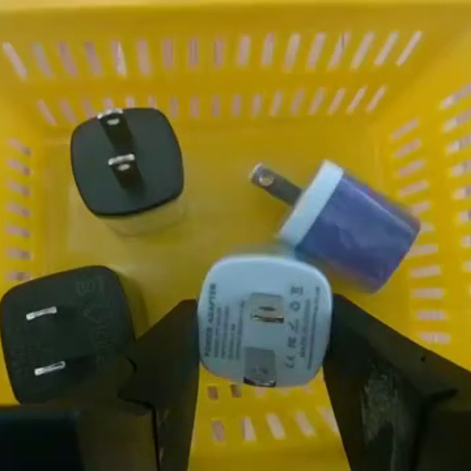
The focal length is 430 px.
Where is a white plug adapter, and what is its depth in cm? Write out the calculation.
Pixel: (266, 293)
Opposite edges: (264, 255), (264, 386)
Apparent span = 386 - 255 = 131 px
True span ≈ 3.0 cm
Depth = focal length × true span / apparent span = 430 × 3.0 / 131 = 9.8 cm
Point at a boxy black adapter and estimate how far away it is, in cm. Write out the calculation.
Pixel: (126, 157)
Opposite edges: (72, 170), (182, 170)
Apparent span = 182 - 72 = 110 px
True span ≈ 3.0 cm
Depth = focal length × true span / apparent span = 430 × 3.0 / 110 = 11.7 cm
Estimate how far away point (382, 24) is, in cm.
11.0
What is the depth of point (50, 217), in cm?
14.7
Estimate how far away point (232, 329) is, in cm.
9.6
